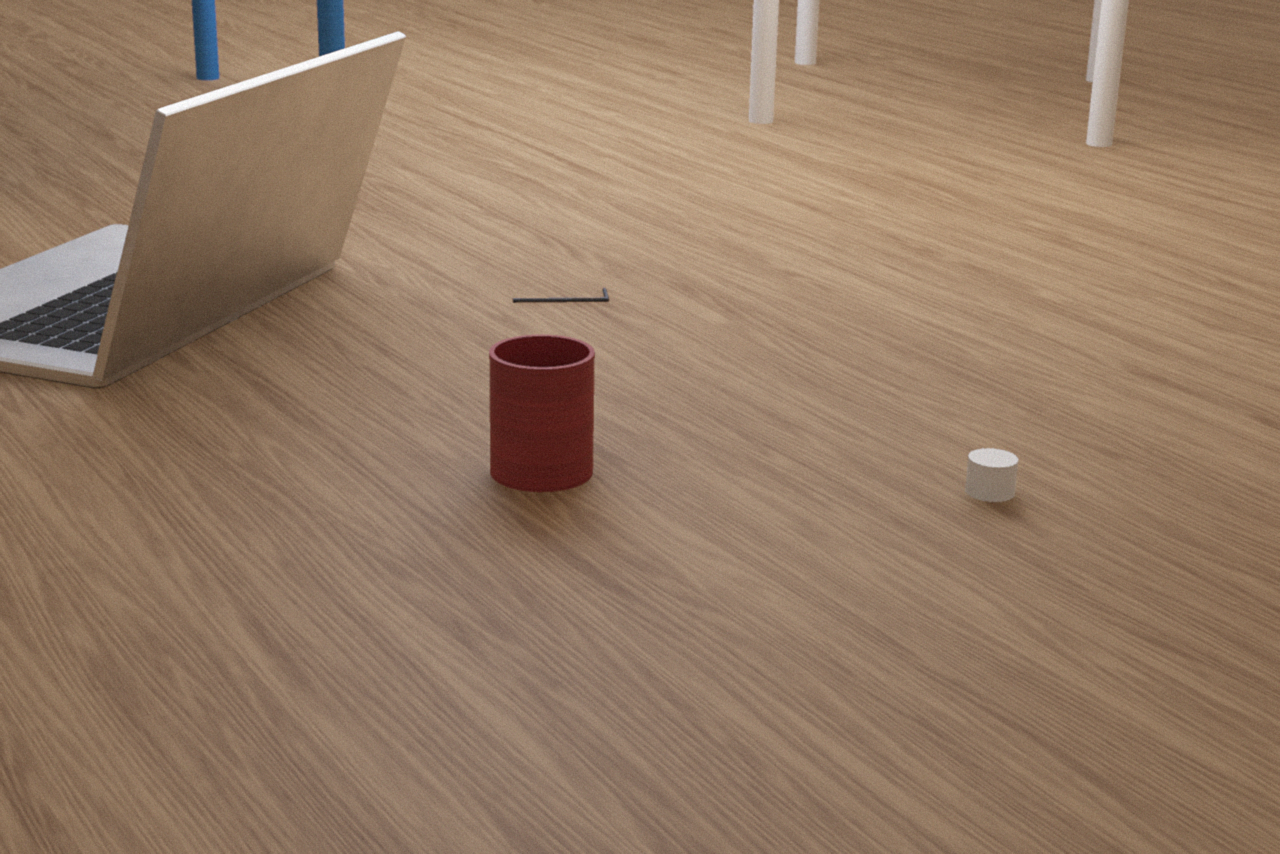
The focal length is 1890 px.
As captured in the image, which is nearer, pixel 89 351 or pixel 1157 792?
pixel 1157 792

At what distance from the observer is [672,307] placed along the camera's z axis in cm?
151.6

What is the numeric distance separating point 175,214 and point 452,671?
19.19 inches

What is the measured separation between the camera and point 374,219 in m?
1.744

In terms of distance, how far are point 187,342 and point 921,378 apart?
541 mm

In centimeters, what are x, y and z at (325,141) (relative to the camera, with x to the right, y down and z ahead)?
(-24.3, -22.0, 145.9)

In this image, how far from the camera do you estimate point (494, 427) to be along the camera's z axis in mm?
1166

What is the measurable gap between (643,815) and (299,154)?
0.749 metres

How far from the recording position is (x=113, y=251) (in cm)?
158.7

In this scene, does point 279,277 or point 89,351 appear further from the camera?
point 279,277

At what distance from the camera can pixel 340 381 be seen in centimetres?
134.0

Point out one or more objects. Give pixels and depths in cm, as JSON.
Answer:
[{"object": "laptop", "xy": [206, 222], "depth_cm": 134.0}, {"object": "mug", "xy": [541, 412], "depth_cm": 114.5}]

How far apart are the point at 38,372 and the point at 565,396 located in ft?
1.372

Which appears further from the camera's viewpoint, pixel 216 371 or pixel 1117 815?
pixel 216 371

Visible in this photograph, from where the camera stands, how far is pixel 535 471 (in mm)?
1159

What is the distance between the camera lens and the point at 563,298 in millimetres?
1521

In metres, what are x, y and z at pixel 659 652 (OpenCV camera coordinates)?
(0.010, 0.116, 0.975)

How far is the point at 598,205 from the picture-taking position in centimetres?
180.8
